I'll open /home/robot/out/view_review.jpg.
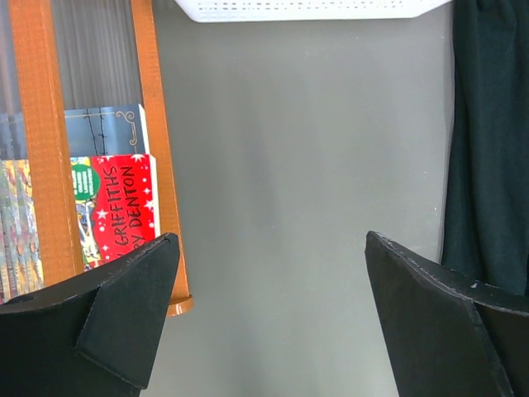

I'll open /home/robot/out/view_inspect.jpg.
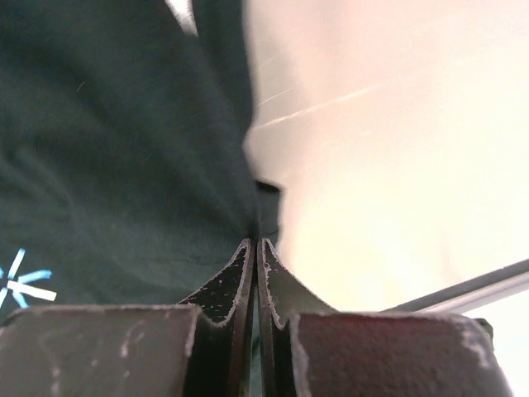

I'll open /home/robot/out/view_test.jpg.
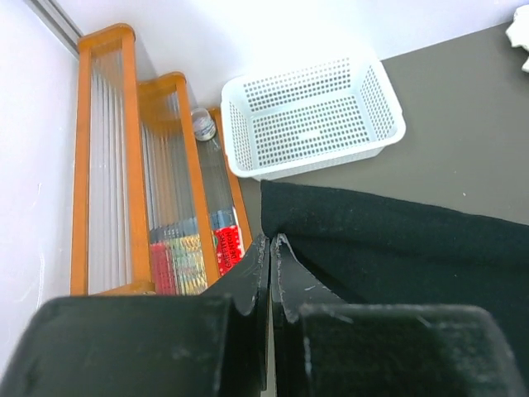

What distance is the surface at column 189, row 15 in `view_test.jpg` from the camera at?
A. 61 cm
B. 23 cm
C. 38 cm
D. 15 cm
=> A.
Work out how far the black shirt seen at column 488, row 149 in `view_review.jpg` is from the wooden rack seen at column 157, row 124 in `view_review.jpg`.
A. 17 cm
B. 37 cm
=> B.
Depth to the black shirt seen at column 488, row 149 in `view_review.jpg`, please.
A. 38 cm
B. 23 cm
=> A.
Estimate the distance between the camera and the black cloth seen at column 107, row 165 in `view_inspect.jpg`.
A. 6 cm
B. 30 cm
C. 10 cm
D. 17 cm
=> D.
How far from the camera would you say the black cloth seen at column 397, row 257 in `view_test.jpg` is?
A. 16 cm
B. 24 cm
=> A.
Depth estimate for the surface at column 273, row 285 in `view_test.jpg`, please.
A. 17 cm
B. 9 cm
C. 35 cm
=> B.
